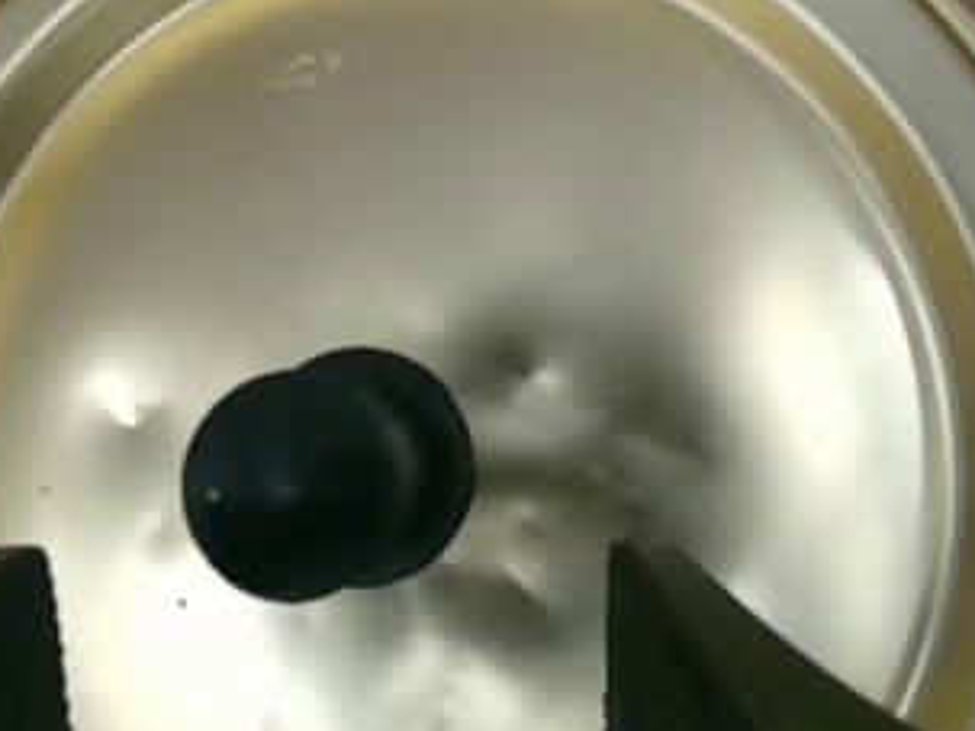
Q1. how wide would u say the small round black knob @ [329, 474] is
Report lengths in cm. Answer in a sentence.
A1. Width-wise, the small round black knob @ [329, 474] comes in at 3.4cm.

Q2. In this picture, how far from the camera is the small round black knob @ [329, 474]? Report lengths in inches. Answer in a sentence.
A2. From the viewpoint of this photo, the small round black knob @ [329, 474] is 5.1in away.

